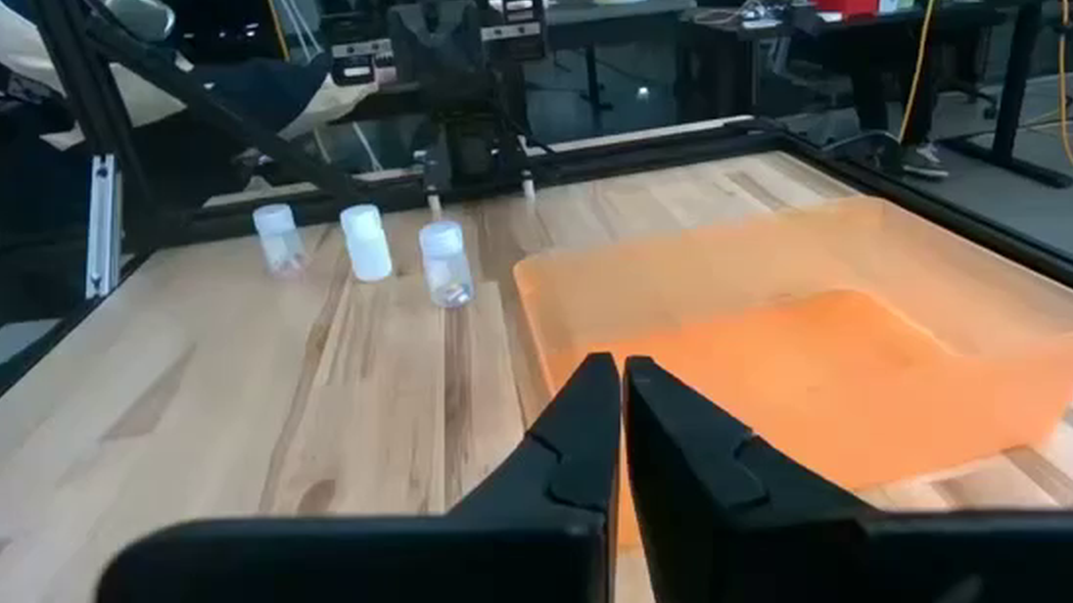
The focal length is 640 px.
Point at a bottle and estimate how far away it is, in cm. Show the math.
Location: (445, 259)
Edge pixels: (437, 221), (454, 306)
Span in pixels = √((454 - 437)² + (306 - 221)²) = 87 px
Real span ≈ 6.7 cm
Depth = focal length × real span / span in pixels = 640 × 6.7 / 87 = 49.3 cm
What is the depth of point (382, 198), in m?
0.72
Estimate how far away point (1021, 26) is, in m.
2.69
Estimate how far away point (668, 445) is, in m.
0.07
